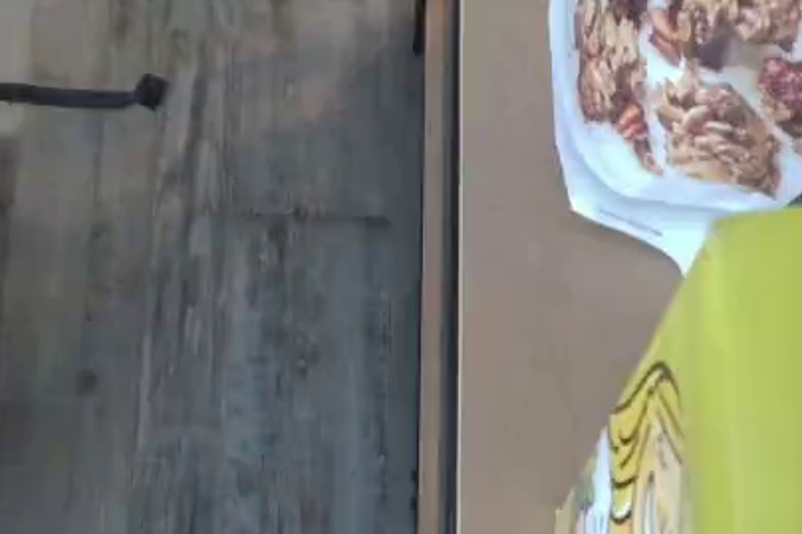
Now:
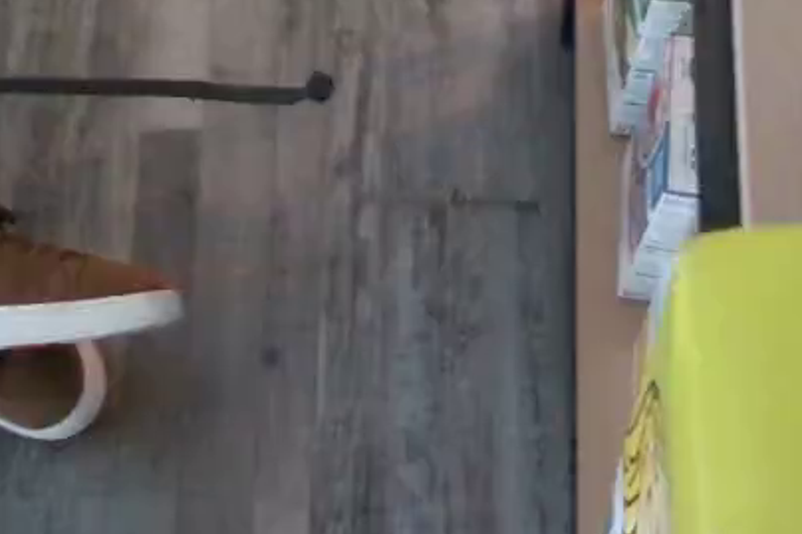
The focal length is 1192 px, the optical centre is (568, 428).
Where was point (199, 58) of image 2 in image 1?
[20, 59]
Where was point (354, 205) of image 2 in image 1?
[185, 218]
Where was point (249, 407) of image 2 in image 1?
[62, 437]
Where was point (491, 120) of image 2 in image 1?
[338, 131]
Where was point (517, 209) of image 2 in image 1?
[364, 225]
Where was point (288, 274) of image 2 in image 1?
[110, 292]
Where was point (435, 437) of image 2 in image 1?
[269, 470]
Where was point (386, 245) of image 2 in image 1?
[220, 262]
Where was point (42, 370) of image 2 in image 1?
out of view
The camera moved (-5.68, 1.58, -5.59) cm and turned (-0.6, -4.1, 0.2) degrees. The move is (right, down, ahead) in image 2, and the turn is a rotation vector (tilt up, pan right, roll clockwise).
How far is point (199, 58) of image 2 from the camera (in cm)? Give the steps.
Same point in image 1: (20, 59)
Lens distortion: small
Without the rotation = (20, 59) rotated by (0.6, 4.1, -0.2) degrees = (117, 58)
Disparity in x = 117 - 199 = -82 px
Pixels from centre = 117 - 568 = -451 px
Depth = (focal length * move right - pixels from centre * move ahead) / disparity = (1192 * (-5.68) - (-451) * (-5.59)) / (-82) = (-6770.56 - 2521.09) / (-82) = -9291.65 / (-82) = 113.3 cm
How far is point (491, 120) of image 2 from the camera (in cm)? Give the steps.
Same point in image 1: (338, 131)
Lens distortion: small
Without the rotation = (338, 131) rotated by (0.6, 4.1, -0.2) degrees = (424, 122)
Disparity in x = 424 - 491 = -67 px
Pixels from centre = 424 - 568 = -144 px
Depth = (focal length * move right - pixels from centre * move ahead) / disparity = (1192 * (-5.68) - (-144) * (-5.59)) / (-67) = (-6770.56 - 804.96) / (-67) = -7575.52 / (-67) = 113.1 cm
